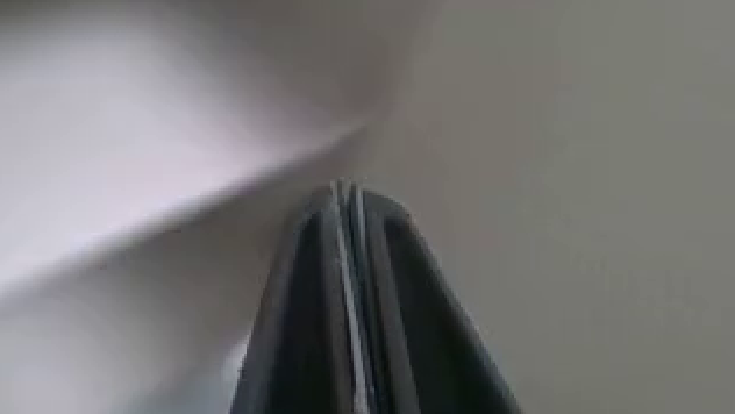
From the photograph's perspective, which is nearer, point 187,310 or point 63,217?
point 63,217

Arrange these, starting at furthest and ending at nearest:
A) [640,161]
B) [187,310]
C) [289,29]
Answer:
1. [187,310]
2. [289,29]
3. [640,161]

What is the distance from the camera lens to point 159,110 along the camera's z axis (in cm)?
54.5

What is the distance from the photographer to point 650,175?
0.408m

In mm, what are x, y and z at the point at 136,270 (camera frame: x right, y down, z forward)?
(-231, 64, 733)

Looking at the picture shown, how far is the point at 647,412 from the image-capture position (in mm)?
465

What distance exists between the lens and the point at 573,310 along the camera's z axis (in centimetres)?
47.5

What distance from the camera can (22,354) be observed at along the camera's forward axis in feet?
2.096

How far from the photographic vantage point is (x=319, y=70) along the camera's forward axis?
1.769 feet

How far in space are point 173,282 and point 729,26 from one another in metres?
0.535

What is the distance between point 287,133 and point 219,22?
10.2cm

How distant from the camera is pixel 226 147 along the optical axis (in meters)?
0.541

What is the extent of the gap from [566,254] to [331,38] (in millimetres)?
209

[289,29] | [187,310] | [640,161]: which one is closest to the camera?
[640,161]

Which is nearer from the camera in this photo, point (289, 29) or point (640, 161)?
point (640, 161)

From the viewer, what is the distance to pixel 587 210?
0.444m

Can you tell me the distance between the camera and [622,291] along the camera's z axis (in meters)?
0.449

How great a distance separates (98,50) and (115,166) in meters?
0.123

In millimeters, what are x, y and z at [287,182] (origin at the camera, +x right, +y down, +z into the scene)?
(-65, -18, 590)

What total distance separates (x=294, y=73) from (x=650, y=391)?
0.314 m

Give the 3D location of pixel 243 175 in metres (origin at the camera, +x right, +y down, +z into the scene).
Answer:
(-0.089, -0.021, 0.529)

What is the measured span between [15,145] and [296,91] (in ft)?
0.650
